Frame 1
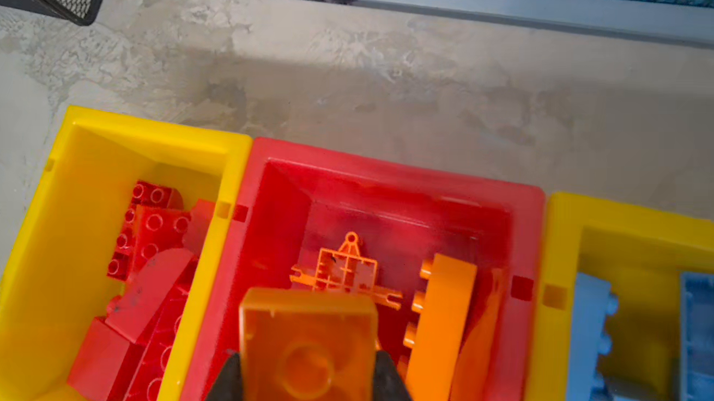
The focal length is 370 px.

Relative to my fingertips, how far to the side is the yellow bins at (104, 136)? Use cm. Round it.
Left: 12 centimetres
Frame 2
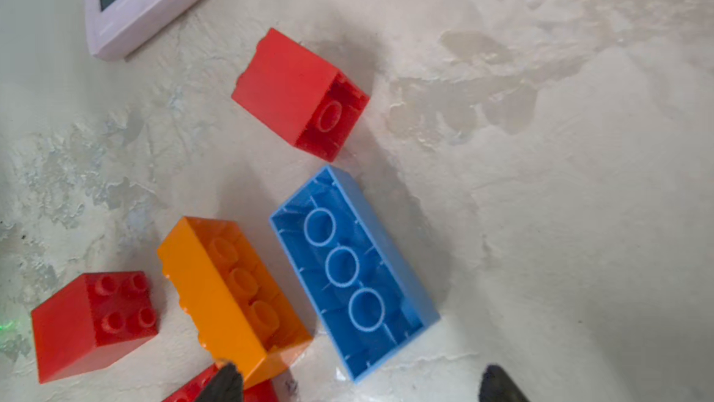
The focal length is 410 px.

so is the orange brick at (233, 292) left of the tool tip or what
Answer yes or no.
Yes
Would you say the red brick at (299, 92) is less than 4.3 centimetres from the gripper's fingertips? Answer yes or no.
No
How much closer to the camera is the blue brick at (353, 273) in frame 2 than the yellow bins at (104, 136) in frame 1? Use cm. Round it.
7 centimetres
